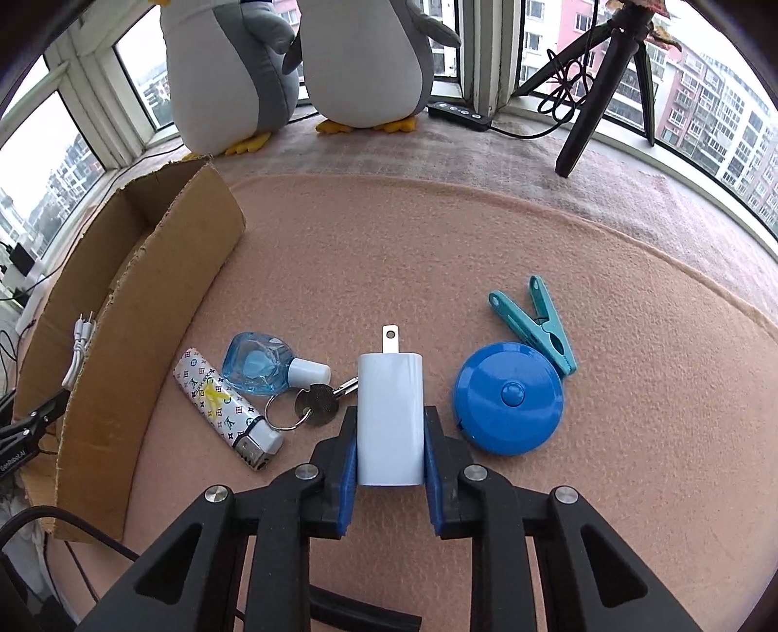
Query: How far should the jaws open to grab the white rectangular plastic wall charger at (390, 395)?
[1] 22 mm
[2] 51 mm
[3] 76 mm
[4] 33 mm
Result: [1] 22 mm
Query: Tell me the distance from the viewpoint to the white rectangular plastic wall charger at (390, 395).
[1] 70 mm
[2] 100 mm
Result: [2] 100 mm
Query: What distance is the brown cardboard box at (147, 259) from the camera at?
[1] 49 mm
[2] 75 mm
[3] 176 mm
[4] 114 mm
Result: [4] 114 mm
